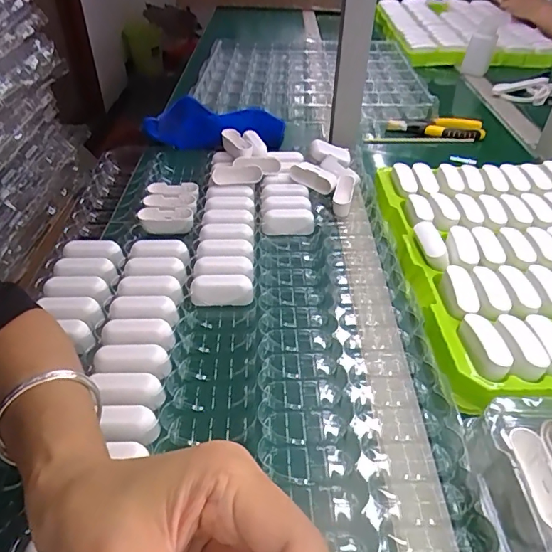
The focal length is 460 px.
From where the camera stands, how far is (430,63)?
111.4cm

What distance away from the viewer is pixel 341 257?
53.6 cm

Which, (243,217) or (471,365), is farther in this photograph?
(243,217)

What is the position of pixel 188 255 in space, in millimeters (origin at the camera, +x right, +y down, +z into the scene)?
(-98, -24, 516)

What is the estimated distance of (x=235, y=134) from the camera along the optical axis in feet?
2.150

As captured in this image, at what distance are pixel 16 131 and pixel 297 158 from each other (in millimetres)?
674

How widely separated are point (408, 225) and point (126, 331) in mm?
346

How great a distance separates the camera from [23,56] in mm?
957

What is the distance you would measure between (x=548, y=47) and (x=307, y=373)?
3.623 ft

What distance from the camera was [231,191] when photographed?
0.604 m

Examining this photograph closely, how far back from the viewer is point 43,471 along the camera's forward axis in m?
0.196

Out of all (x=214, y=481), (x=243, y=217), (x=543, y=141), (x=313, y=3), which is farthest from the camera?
(x=313, y=3)

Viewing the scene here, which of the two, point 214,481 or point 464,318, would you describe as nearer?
point 214,481

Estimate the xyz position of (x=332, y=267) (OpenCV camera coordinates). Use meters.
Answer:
(0.064, -0.010, 0.520)

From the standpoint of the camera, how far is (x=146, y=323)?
16.69 inches

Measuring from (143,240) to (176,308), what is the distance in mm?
116

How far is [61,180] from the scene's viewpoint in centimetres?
115.9

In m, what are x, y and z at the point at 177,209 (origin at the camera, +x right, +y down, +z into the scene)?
(-0.122, -0.083, 0.569)

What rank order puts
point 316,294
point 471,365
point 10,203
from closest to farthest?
point 471,365, point 316,294, point 10,203

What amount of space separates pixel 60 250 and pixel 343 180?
35.9 centimetres

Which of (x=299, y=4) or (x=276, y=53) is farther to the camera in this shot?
(x=299, y=4)

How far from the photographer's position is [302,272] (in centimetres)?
51.8

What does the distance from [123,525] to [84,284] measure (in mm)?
356
